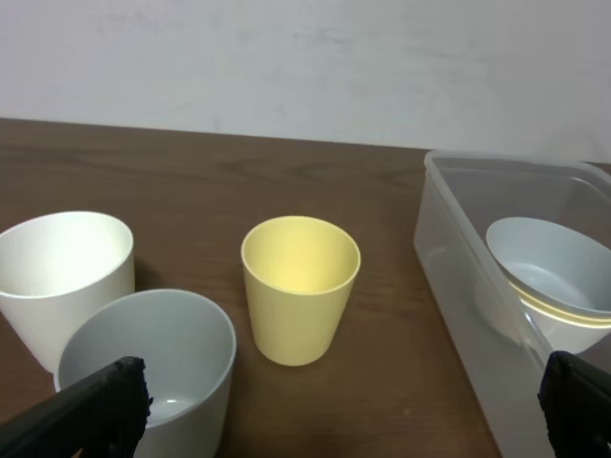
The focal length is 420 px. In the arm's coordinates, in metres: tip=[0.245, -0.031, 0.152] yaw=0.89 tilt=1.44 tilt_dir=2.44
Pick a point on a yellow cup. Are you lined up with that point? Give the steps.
Yellow cup: at (301, 255)
Spot straight below the gripper: below the picture
Error right in the picture ≈ -0.009 m
Error up in the picture ≈ 0.179 m
Picture right, in the arm's axes = (cos(yaw), sin(yaw)) = (cos(0.89), sin(0.89)) = (0.629, 0.777)
Picture up, in the arm's axes = (-sin(yaw), cos(yaw)) = (-0.777, 0.629)
Move = error right × picture right + error up × picture up = -0.009 × (0.629, 0.777) + 0.179 × (-0.777, 0.629) = (-0.145, 0.106) m
Goal = tip + move = (0.245, -0.031) + (-0.145, 0.106) = (0.100, 0.075) m
Length of the move = √((-0.145)² + 0.106²) = 0.180 m
Lined up (within 0.02 m)? 0.180 ≥ 0.02, so no
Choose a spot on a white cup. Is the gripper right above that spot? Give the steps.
White cup: at (55, 265)
Spot straight below the gripper: below the picture
Error right in the picture ≈ -0.166 m
Error up in the picture ≈ 0.148 m
Picture right, in the arm's axes = (cos(yaw), sin(yaw)) = (cos(0.89), sin(0.89)) = (0.629, 0.777)
Picture up, in the arm's axes = (-sin(yaw), cos(yaw)) = (-0.777, 0.629)
Move = error right × picture right + error up × picture up = -0.166 × (0.629, 0.777) + 0.148 × (-0.777, 0.629) = (-0.219, -0.036) m
Goal = tip + move = (0.245, -0.031) + (-0.219, -0.036) = (0.026, -0.067) m
Length of the move = √((-0.219)² + (-0.036)²) = 0.222 m
Lined up (within 0.02 m)? 0.222 ≥ 0.02, so no
